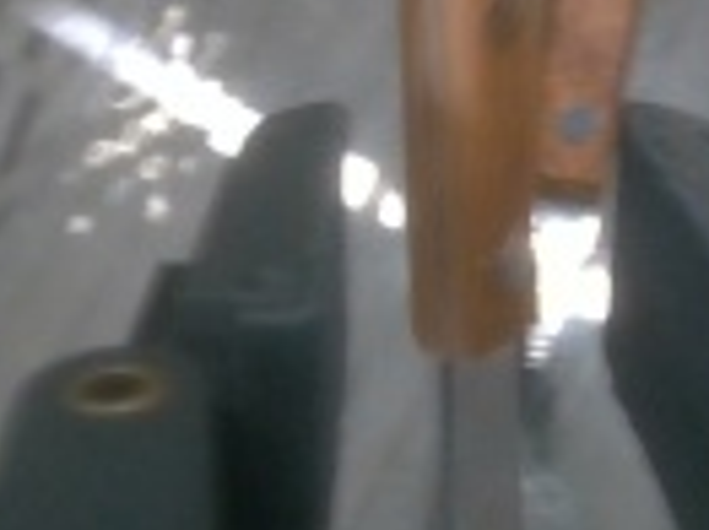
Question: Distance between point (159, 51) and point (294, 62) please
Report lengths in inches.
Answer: about 0.9 inches

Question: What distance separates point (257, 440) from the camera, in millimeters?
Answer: about 77 millimeters

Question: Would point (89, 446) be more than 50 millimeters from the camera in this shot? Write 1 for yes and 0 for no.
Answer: 1

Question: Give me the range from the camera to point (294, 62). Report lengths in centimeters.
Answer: about 19.0 centimeters

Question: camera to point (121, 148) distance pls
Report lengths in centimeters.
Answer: about 18.9 centimeters

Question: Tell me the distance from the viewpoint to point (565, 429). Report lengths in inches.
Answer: about 7.0 inches

